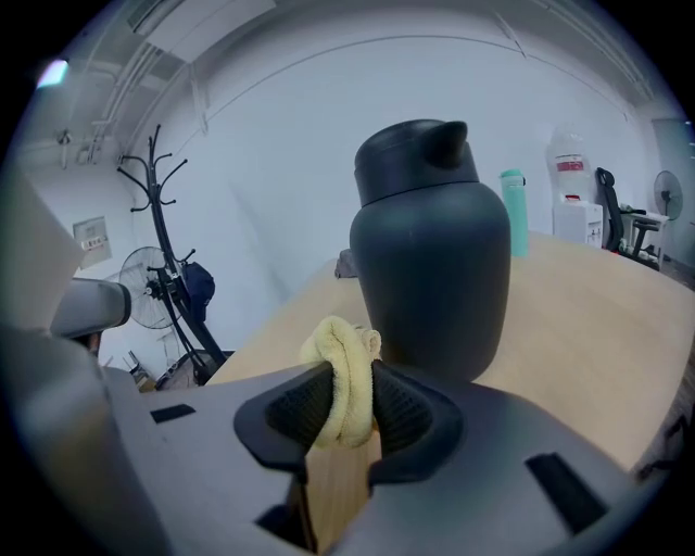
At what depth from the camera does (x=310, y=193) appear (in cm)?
91.4

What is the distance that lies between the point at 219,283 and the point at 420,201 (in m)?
1.72

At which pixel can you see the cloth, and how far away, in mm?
[343, 377], 92 mm

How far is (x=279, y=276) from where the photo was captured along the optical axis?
3.798ft

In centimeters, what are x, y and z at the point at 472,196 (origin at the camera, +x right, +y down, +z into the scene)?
(7.0, -4.8, 7.7)

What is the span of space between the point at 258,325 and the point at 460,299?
1653 millimetres

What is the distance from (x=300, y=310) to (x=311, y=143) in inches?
37.73

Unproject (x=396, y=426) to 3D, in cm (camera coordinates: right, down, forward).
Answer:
(2.4, 7.6, 6.7)

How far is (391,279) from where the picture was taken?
10.3 cm

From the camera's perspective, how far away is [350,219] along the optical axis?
94.8 cm

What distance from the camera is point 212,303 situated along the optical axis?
1.39 m

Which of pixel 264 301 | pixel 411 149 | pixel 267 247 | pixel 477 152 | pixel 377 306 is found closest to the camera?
pixel 411 149

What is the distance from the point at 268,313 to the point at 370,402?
143.9 centimetres

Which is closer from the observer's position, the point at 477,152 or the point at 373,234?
the point at 373,234

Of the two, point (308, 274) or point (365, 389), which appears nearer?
point (365, 389)

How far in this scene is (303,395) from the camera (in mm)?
70

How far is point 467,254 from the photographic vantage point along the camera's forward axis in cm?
7.9

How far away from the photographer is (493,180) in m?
0.71
